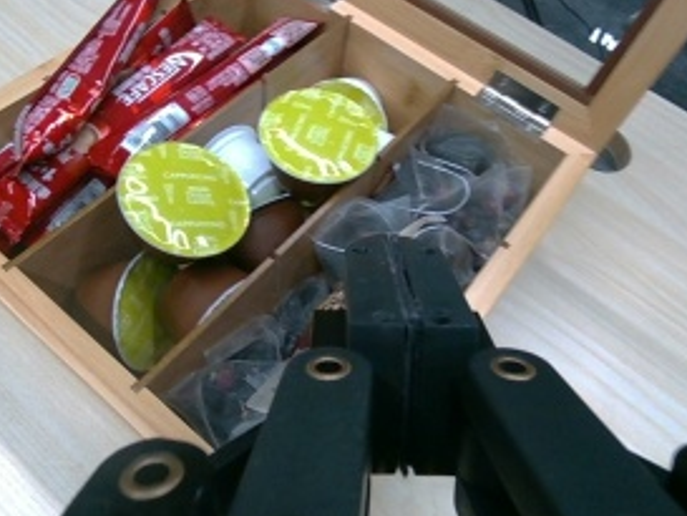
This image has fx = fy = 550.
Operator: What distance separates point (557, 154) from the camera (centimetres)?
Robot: 26.9 centimetres
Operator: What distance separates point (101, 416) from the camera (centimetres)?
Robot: 24.8 centimetres
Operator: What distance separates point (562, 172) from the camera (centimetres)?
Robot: 26.0 centimetres
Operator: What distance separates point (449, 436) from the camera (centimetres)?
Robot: 8.4 centimetres
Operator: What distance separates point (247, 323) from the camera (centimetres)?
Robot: 23.5 centimetres
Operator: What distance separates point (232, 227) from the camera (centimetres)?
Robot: 22.4 centimetres
